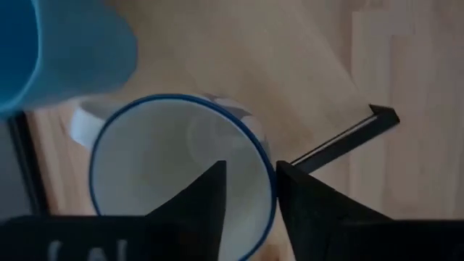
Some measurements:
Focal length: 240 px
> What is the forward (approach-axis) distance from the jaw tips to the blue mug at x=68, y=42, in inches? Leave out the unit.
1.4
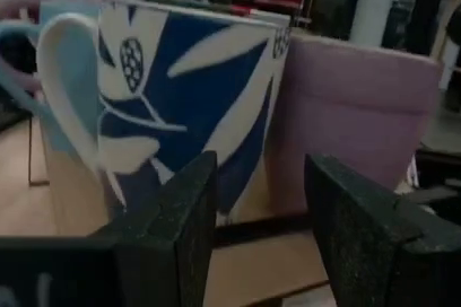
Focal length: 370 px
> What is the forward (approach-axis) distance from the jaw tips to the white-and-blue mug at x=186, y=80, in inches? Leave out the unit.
1.2
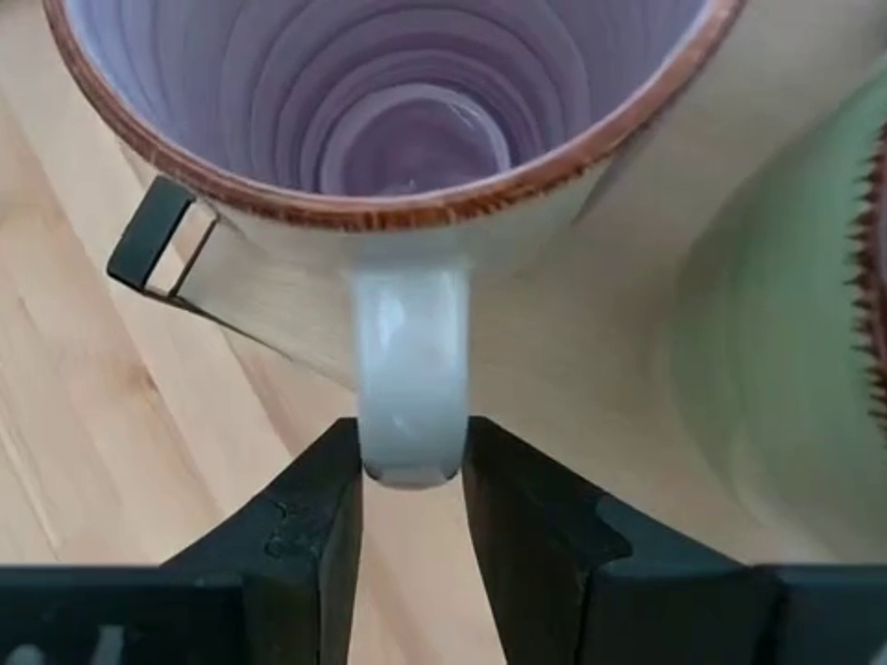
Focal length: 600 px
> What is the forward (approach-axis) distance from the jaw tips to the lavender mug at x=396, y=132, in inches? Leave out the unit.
1.6
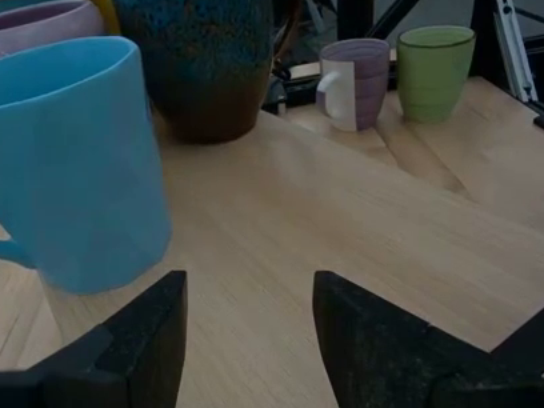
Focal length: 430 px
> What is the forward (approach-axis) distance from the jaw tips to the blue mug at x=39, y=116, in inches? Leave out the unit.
2.1
